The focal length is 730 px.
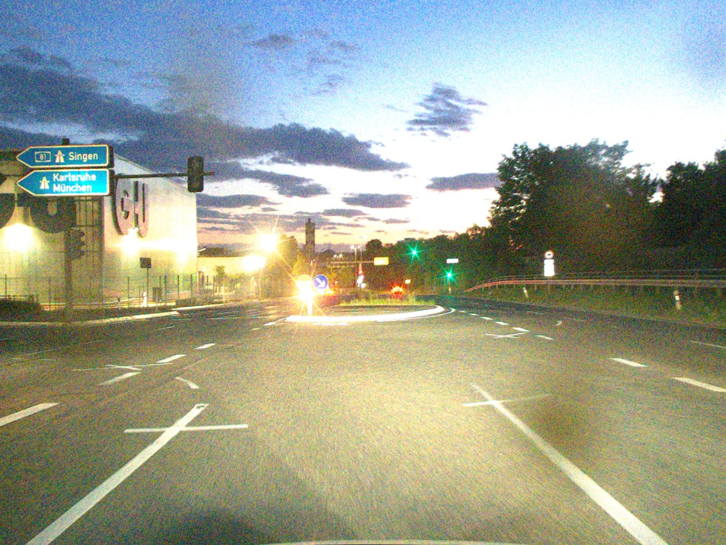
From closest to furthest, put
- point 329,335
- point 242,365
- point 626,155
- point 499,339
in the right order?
point 242,365 < point 499,339 < point 329,335 < point 626,155

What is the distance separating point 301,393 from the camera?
33.0 feet

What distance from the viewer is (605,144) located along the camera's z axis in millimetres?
57060

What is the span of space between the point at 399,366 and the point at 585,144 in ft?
158

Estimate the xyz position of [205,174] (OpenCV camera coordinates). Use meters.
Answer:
(-6.24, -3.69, 28.99)

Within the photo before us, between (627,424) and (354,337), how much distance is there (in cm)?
1226

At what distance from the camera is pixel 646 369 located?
12.7m

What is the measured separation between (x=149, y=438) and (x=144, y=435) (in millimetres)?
122

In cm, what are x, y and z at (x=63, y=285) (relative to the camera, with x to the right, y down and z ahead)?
(-2342, 101, 5737)

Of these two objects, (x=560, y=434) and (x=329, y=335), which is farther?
(x=329, y=335)

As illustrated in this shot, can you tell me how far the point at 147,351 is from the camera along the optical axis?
16719 millimetres

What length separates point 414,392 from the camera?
10.2 m

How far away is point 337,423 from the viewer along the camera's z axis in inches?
316

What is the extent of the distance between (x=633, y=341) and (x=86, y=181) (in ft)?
69.7

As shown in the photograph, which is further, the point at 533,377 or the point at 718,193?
the point at 718,193

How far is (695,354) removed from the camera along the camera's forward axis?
15.6m

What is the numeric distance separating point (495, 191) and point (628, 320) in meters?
47.3

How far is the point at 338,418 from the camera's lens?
8233 millimetres

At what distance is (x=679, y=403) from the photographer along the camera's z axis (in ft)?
30.7

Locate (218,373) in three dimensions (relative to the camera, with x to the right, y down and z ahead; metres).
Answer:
(-2.42, 1.60, 12.25)

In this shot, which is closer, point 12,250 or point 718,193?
point 718,193

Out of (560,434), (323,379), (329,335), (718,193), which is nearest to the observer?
(560,434)

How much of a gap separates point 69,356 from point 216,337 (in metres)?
5.16
